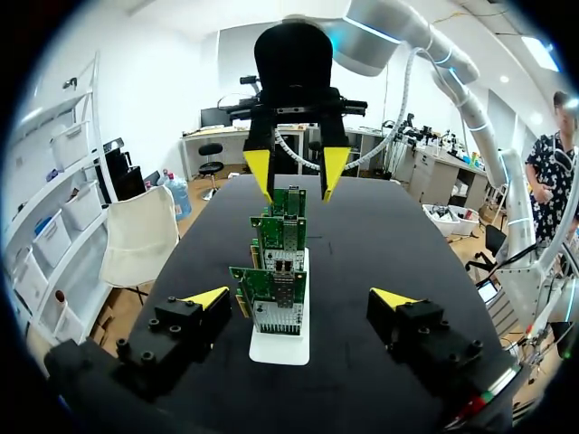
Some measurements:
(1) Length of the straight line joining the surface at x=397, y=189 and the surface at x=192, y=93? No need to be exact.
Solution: Approximately 3.18 m.
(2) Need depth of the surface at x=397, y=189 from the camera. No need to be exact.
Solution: Approximately 0.65 m.
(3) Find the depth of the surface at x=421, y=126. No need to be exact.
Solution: Approximately 2.36 m.
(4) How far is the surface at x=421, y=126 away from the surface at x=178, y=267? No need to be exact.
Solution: Approximately 3.47 m.
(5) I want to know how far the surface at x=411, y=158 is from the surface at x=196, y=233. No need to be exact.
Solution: Approximately 2.41 m.
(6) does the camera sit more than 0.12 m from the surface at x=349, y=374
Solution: Yes.
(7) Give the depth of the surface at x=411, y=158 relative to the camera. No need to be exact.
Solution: Approximately 1.97 m.
